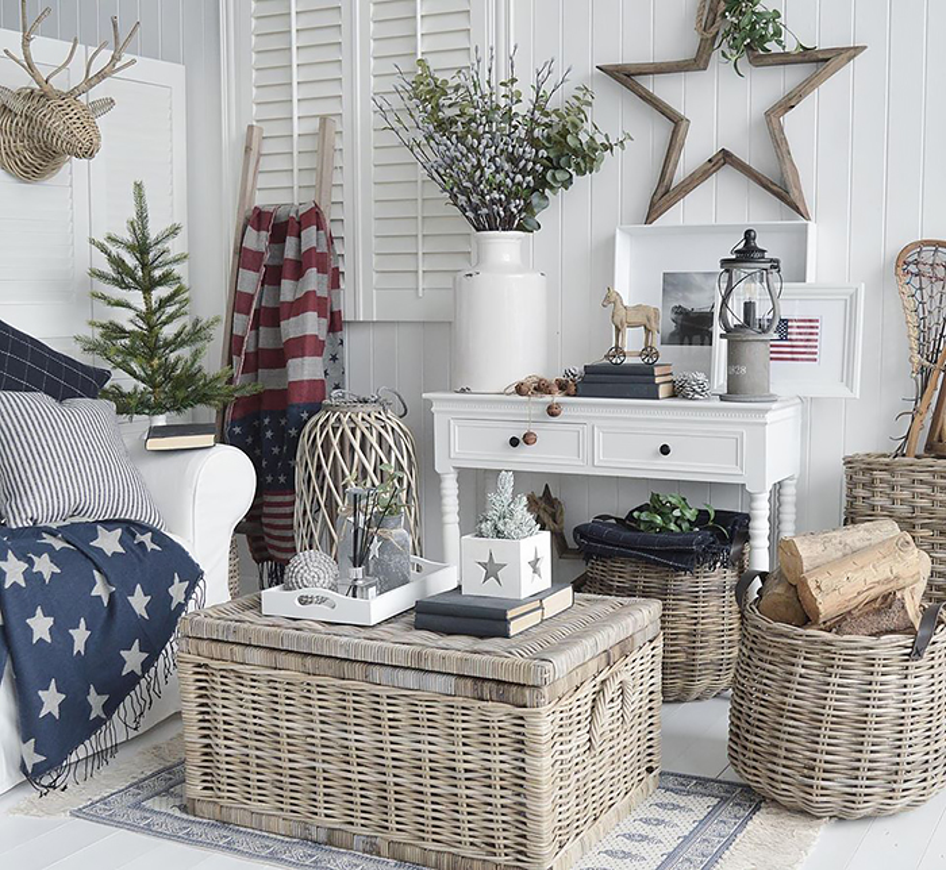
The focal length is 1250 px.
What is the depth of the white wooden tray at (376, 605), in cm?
243.6
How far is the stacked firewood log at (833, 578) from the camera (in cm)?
255.5
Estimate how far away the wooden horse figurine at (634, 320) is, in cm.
345.5
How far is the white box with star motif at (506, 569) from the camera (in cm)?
235.5
